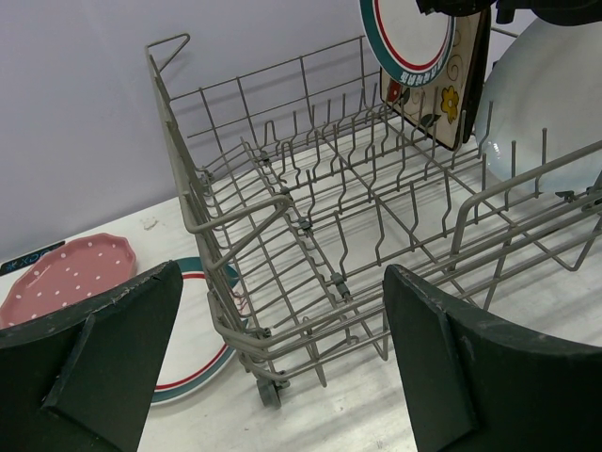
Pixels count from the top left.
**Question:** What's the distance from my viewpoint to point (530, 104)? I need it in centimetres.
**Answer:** I'd say 46 cm.

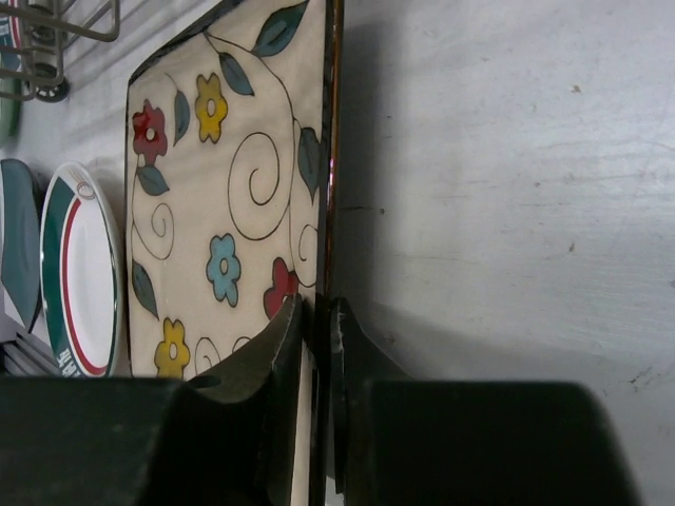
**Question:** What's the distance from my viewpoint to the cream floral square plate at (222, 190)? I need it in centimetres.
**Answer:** I'd say 19 cm.

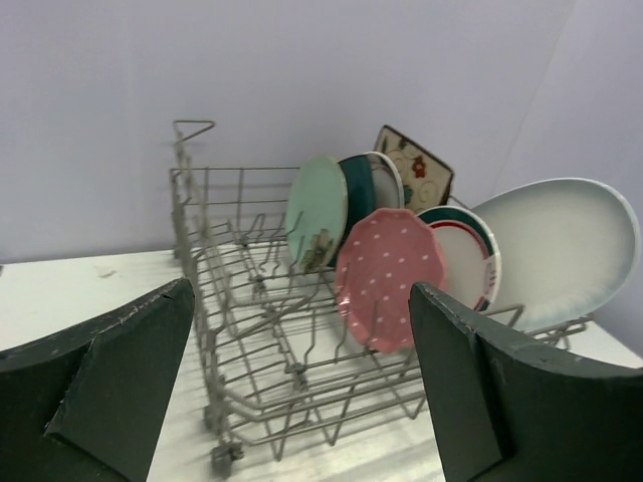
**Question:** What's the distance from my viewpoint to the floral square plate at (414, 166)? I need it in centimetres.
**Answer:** I'd say 66 cm.

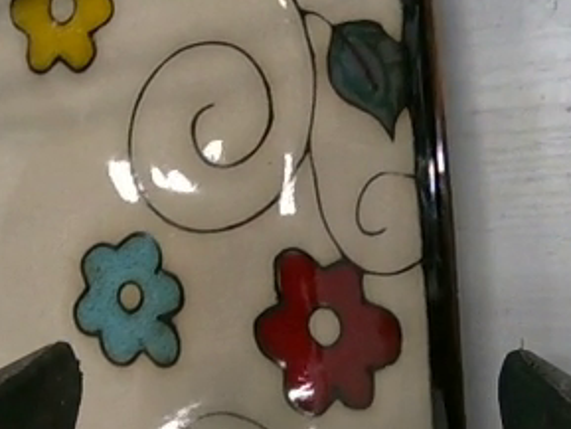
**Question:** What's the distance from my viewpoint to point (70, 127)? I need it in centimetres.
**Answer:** I'd say 21 cm.

